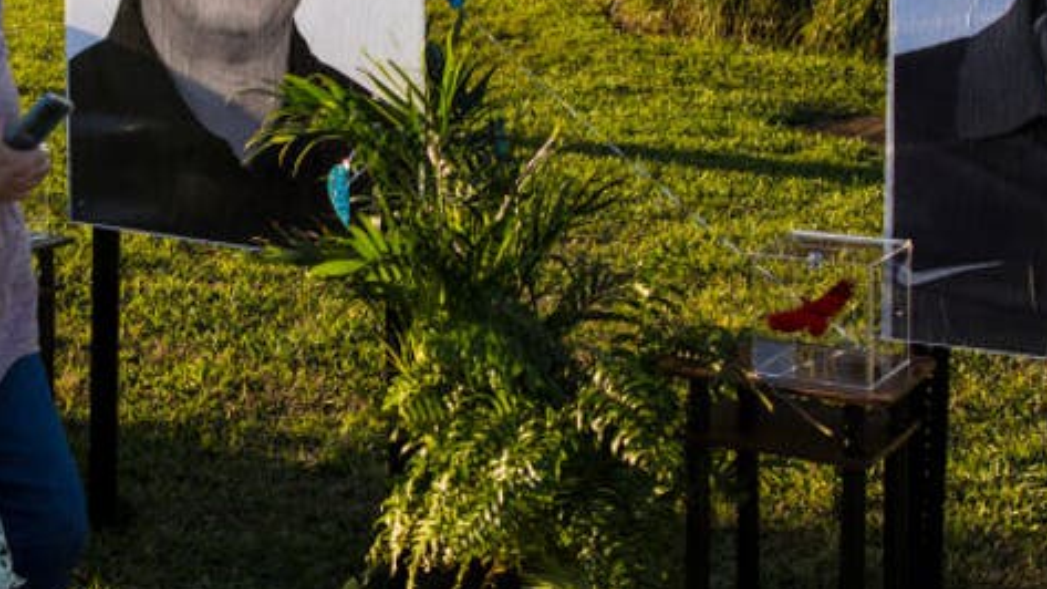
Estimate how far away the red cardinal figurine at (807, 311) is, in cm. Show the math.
Opposite edges: (768, 330), (856, 287)
Physical size ≈ 17.1 cm
Size in pixels = √((856 − 768)² + (330 − 287)²) = 98 px
Focal length ≈ 2110 px
Distance from the camera = focal length × physical size ÷ size in pixels = 2110 × 17.1 ÷ 98 = 368.2 cm
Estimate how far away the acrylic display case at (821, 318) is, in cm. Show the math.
Opposite edges: (830, 232), (830, 386)
Physical size ≈ 28.0 cm
Size in pixels = 386 − 232 = 154 px
Distance from the camera = focal length × physical size ÷ size in pixels = 2110 × 28.0 ÷ 154 = 383.6 cm
